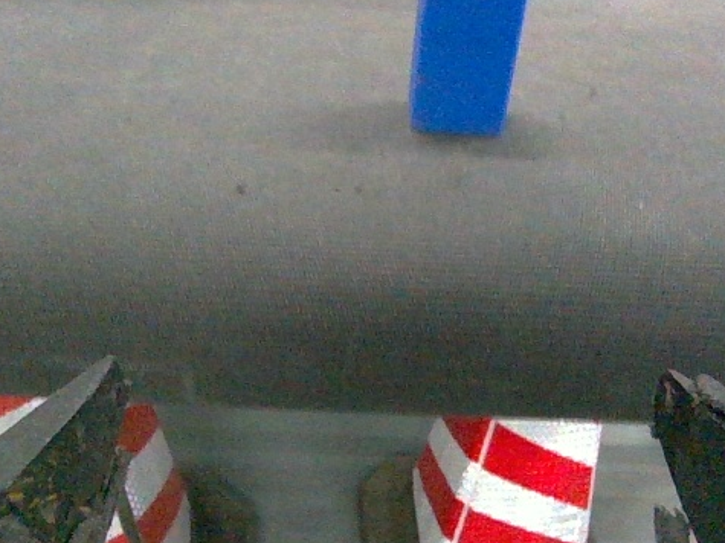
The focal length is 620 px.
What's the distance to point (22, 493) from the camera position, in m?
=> 0.071
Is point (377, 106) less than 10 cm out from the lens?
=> No
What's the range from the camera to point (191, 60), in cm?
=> 39.4
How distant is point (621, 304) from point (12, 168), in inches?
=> 9.6
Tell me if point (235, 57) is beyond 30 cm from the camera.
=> Yes
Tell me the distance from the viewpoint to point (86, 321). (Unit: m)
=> 0.218
